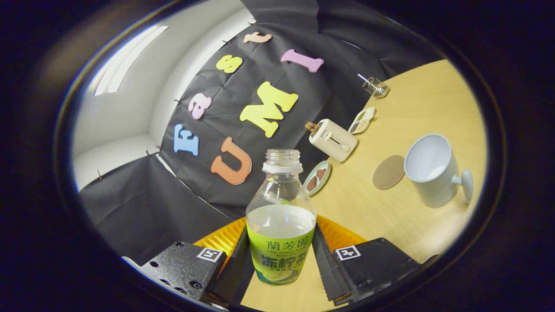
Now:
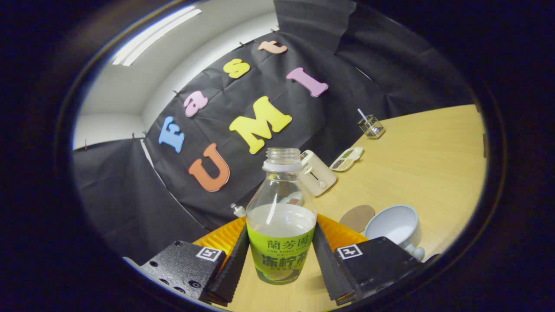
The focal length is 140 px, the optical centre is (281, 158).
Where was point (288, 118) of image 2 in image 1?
[295, 96]
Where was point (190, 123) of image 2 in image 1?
[201, 124]
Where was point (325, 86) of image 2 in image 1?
[320, 60]
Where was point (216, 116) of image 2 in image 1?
[224, 111]
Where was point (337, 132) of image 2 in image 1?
[346, 101]
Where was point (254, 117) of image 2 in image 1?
[261, 103]
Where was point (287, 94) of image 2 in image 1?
[287, 75]
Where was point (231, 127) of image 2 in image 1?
[242, 117]
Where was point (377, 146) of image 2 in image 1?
[387, 103]
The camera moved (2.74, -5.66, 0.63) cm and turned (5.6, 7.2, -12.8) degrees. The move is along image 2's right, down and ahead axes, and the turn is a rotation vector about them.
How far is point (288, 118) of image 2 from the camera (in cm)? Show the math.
In image 1: (295, 96)
Lens distortion: too large to triangulate
Depth: about 81.5 cm
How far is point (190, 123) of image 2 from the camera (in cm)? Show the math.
In image 1: (201, 124)
Lens distortion: too large to triangulate
Depth: about 88.0 cm
